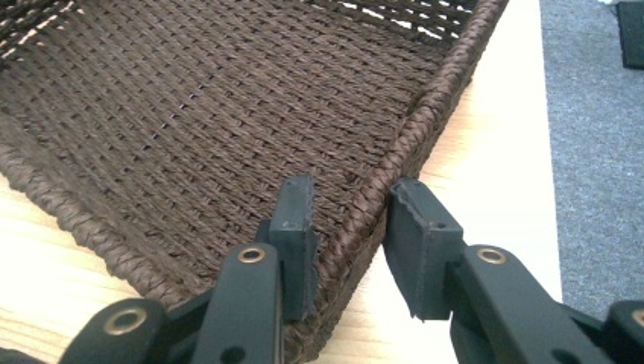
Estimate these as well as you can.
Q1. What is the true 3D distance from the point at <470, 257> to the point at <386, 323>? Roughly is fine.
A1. around 14 cm

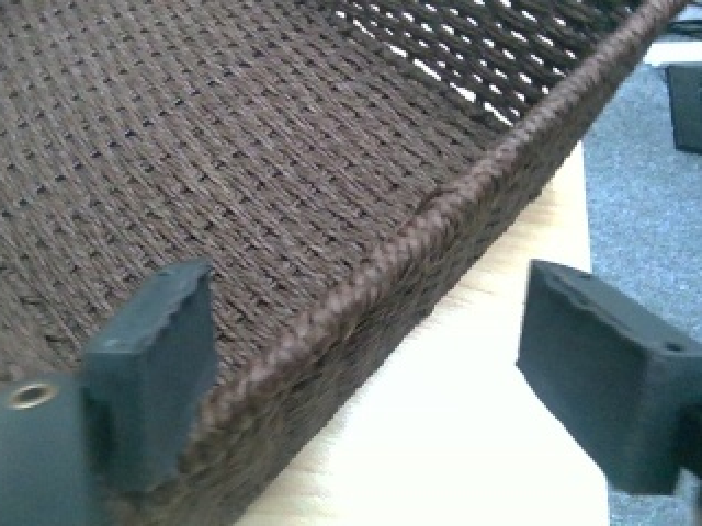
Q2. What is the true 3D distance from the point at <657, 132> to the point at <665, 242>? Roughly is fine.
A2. around 33 cm

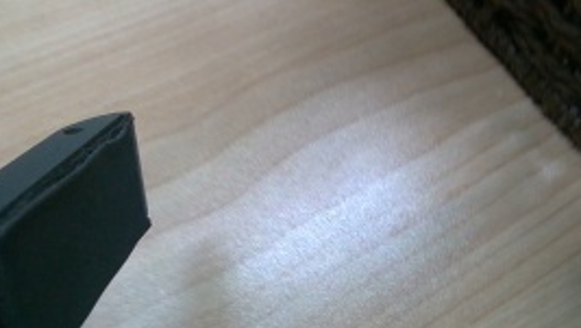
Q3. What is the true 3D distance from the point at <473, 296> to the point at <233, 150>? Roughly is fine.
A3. around 8 cm

